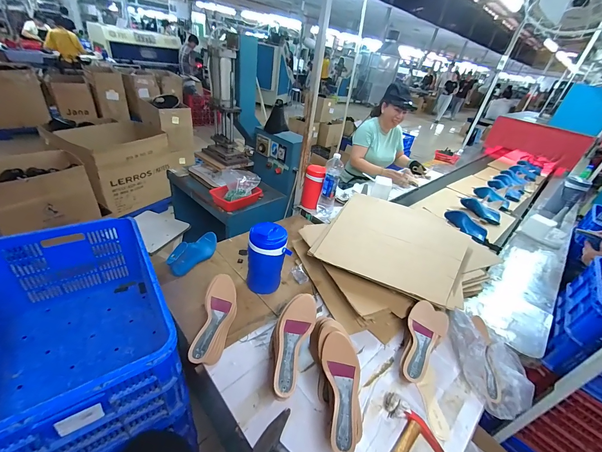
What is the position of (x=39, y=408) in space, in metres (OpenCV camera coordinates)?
(-0.484, 0.338, 0.491)

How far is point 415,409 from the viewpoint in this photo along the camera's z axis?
0.686m

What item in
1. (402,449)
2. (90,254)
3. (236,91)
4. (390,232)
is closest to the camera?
(402,449)

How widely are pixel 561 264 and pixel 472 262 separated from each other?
696 millimetres

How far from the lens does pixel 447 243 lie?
45.54 inches

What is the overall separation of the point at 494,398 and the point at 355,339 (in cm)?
39.5

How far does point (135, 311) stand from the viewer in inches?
40.34

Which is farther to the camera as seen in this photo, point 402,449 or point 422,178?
point 422,178

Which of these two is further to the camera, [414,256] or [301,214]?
[301,214]

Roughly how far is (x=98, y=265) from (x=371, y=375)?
1.057 meters

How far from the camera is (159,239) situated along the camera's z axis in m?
1.382

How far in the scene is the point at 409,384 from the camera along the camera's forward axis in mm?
740

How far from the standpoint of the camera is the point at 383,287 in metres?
0.921

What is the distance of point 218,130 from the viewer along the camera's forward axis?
1427mm

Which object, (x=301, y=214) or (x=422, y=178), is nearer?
(x=301, y=214)

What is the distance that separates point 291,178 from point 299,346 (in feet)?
3.099

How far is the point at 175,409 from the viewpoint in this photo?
0.752 metres

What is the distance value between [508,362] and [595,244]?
39.35 inches

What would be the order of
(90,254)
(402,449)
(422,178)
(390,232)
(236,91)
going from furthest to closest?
1. (422,178)
2. (236,91)
3. (390,232)
4. (90,254)
5. (402,449)

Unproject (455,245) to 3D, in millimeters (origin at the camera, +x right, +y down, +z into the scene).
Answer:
(665, 83, 1141)

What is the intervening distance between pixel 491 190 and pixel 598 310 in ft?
4.515

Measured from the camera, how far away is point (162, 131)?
7.986ft

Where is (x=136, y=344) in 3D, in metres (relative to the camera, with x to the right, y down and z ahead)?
(-0.574, 0.411, 0.922)
